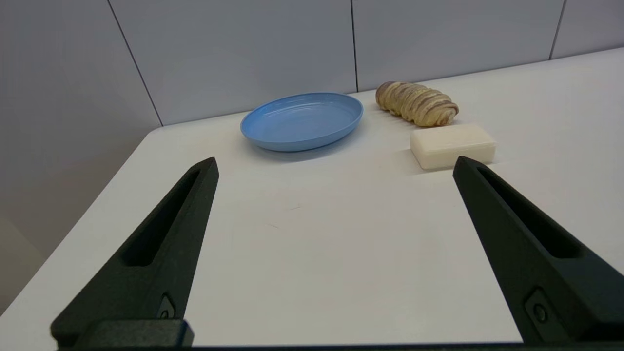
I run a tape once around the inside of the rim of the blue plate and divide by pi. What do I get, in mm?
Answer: 190 mm
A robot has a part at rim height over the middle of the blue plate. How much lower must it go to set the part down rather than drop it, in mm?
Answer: 23 mm
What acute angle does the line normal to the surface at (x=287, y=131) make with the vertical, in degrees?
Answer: 0 deg
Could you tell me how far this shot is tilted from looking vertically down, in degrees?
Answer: 57 deg
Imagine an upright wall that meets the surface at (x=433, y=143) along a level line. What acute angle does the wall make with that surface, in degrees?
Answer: 86 deg
